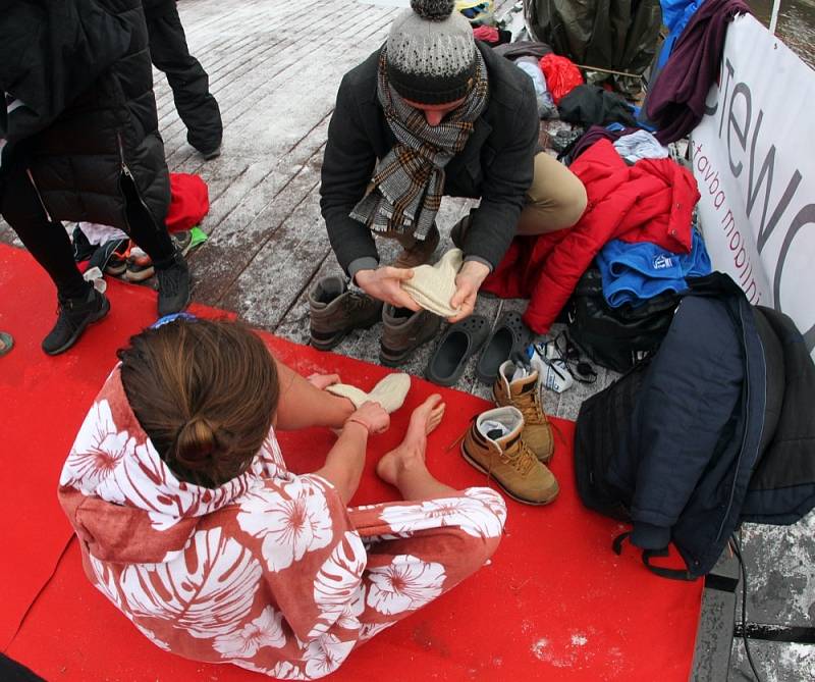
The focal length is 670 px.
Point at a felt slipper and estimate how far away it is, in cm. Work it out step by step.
Location: (378, 394)
Edge pixels: (328, 391), (410, 388)
Apparent size = √((410 - 328)² + (391 - 388)²) = 82 px
Real size ≈ 21.2 cm
Depth = focal length × real size / apparent size = 670 × 21.2 / 82 = 173.2 cm
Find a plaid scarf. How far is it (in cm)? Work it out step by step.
Location: (416, 158)
Edge pixels: (383, 231), (477, 50)
Apparent size = √((477 - 383)² + (231 - 50)²) = 204 px
Real size ≈ 49.2 cm
Depth = focal length × real size / apparent size = 670 × 49.2 / 204 = 161.6 cm
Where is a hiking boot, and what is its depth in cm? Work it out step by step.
Location: (508, 457)
Edge pixels: (476, 418), (547, 503)
Apparent size = √((547 - 476)² + (503 - 418)²) = 111 px
Real size ≈ 26.2 cm
Depth = focal length × real size / apparent size = 670 × 26.2 / 111 = 158.1 cm
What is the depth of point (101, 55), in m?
1.474
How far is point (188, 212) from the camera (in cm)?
223.3
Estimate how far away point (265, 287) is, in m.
2.098
